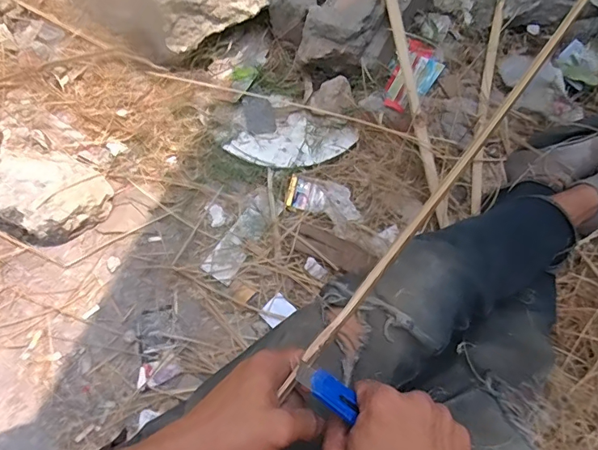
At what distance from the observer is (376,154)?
36.45 inches

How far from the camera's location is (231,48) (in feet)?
3.336

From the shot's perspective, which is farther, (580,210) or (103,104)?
(103,104)

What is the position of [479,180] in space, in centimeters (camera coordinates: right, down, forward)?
(34.9, -8.5, 88.9)

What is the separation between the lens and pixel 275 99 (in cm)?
96.4

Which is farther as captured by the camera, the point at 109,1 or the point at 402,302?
the point at 109,1

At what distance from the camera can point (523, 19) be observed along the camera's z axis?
101.5 cm

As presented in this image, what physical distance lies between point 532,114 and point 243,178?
2.029ft

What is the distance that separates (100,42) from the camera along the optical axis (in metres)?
1.026

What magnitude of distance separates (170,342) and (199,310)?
7.2cm

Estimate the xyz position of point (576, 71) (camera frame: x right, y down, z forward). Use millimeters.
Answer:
(604, -333, 1000)

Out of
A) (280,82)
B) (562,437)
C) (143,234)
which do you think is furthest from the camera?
(280,82)

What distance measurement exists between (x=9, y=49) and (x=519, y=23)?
112.3 centimetres

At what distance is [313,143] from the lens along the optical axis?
92.9 centimetres

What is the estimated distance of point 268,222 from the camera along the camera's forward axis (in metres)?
0.865

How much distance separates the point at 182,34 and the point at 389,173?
48.8 centimetres

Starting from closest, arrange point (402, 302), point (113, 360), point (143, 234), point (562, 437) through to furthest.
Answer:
point (402, 302) → point (562, 437) → point (113, 360) → point (143, 234)

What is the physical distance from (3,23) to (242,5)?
0.546m

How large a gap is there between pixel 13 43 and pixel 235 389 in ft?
3.396

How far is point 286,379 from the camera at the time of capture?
36.8cm

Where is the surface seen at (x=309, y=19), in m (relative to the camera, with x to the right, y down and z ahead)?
(0.019, -0.394, 0.884)

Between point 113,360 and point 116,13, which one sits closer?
point 113,360

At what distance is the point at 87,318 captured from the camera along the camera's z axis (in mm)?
818
